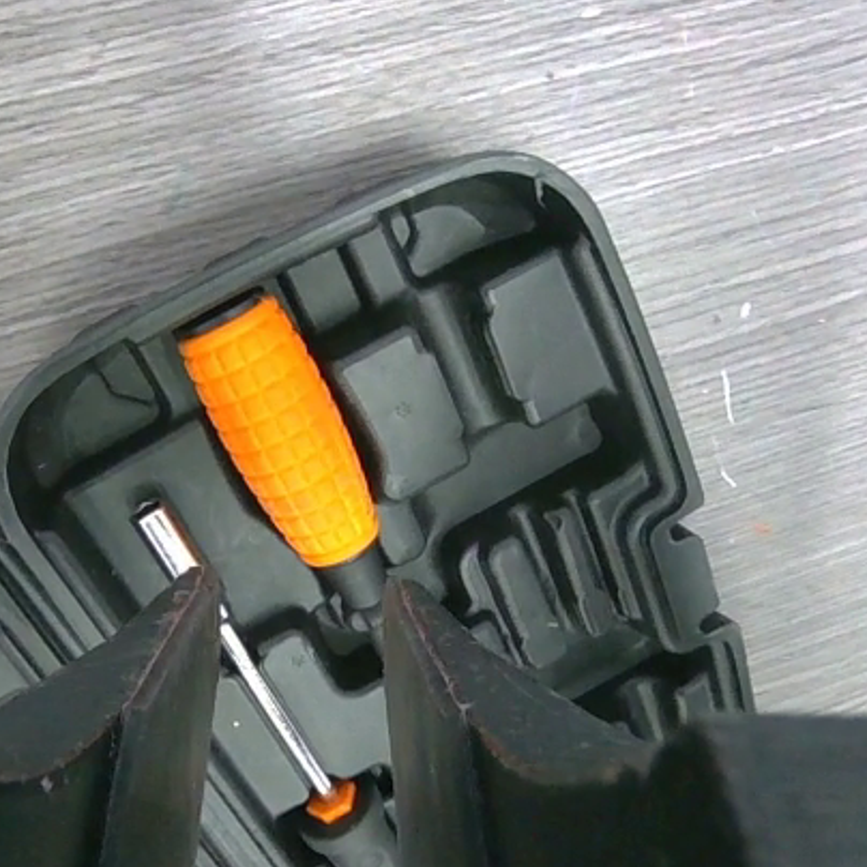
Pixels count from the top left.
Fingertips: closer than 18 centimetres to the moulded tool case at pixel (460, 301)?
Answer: yes
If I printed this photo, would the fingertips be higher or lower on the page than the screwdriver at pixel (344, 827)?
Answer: The fingertips are higher in the photo.
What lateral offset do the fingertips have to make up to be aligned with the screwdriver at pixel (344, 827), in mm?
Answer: Close to 12 millimetres right.
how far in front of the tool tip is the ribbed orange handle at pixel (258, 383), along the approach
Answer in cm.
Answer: Roughly 5 centimetres.
